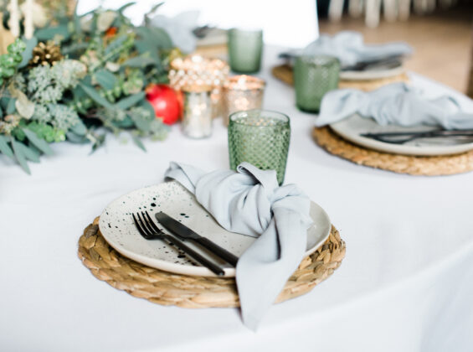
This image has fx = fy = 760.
The object referred to as the round seagrass charger at x=196, y=285 is roughly 280 mm long.
The actual length of the speckled ceramic plate at x=187, y=216 is close to 285 mm.
In the real scene, the round seagrass charger at x=196, y=285 and the black fork at x=159, y=235 are separated by 98 mm, point to point.
In the real scene, the black knife at x=194, y=237 and the grey linen napkin at x=254, y=219 are separated by 88 mm, point to point.
Of the speckled ceramic plate at x=187, y=216 and the round seagrass charger at x=196, y=285, the more remote from the camera is the speckled ceramic plate.
